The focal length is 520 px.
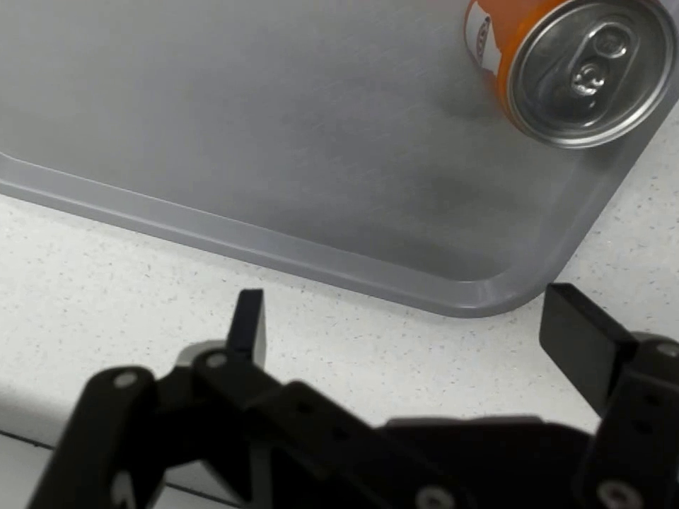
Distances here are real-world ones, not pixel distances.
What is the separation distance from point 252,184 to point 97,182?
10.7 cm

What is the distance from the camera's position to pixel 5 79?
30.1cm

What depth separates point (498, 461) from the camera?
86mm

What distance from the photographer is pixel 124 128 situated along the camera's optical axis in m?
0.315

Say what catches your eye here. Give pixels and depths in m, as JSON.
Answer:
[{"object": "orange can", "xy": [591, 74], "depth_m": 0.182}]

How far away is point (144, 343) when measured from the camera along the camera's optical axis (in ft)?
1.387

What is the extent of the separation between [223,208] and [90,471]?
275mm

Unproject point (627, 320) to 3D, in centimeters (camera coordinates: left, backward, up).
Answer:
(-19.9, -37.4, -4.6)

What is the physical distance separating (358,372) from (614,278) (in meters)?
0.197

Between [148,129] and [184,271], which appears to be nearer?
[148,129]

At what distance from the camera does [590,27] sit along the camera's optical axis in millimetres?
174

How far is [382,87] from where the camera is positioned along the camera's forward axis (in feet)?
0.958

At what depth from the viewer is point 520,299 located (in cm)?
35.0

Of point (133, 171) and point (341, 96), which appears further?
point (133, 171)

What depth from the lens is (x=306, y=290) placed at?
1.247ft

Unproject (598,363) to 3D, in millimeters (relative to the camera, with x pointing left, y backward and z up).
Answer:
(-64, -134, -27)

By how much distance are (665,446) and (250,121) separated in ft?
0.890

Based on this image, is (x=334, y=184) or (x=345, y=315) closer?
(x=334, y=184)
